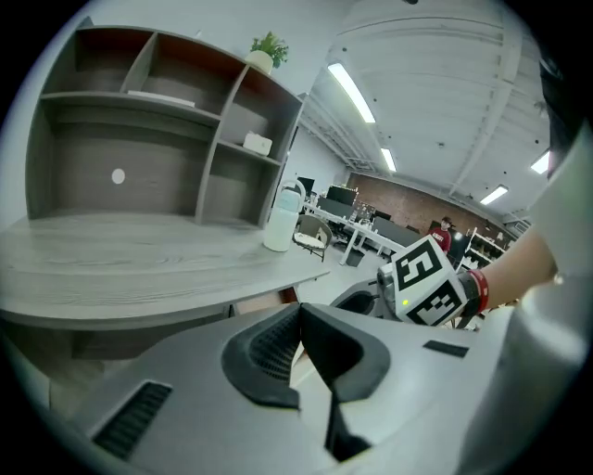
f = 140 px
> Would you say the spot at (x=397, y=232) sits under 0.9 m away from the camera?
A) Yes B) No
B) No
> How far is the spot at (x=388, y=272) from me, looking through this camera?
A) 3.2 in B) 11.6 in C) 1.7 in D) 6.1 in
D) 6.1 in
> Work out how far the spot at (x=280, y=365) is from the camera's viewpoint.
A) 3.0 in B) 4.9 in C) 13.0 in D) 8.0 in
A) 3.0 in
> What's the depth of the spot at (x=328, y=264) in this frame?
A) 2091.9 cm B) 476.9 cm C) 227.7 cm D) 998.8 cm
C) 227.7 cm
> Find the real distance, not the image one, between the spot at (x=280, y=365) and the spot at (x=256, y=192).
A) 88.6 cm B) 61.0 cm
B) 61.0 cm
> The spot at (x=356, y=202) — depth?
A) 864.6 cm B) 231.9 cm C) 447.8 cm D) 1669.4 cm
B) 231.9 cm
